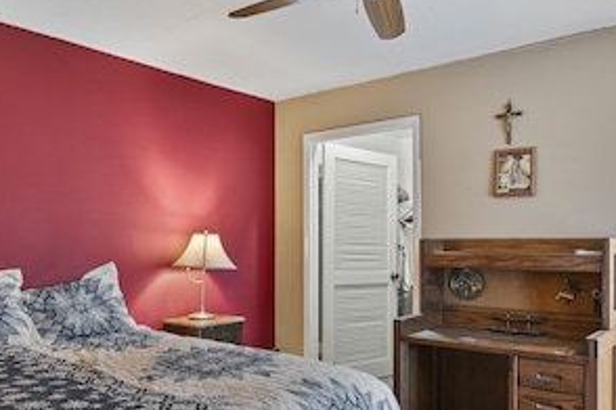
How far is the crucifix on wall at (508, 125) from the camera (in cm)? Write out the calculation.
Edge pixels: (518, 108), (505, 144)
True size ≈ 24.4 cm
Size in pixels = sqrt((518 - 505)^2 + (144 - 108)^2) = 38 px
Focal length ≈ 560 px
Depth = focal length * true size / size in pixels = 560 * 24.4 / 38 = 359.6 cm
